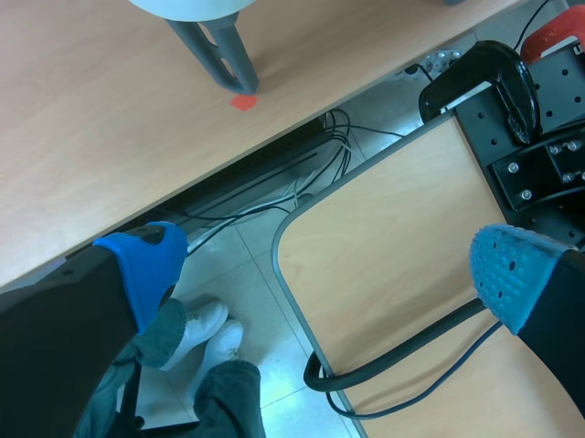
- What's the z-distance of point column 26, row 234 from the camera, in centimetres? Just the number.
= 42.8
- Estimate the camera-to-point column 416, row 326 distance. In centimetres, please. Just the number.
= 39.3
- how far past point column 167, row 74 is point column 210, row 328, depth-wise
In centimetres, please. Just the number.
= 74.7
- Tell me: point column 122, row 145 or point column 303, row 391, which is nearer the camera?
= point column 122, row 145
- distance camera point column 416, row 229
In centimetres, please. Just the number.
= 38.2
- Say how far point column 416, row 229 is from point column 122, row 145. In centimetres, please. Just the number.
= 34.3
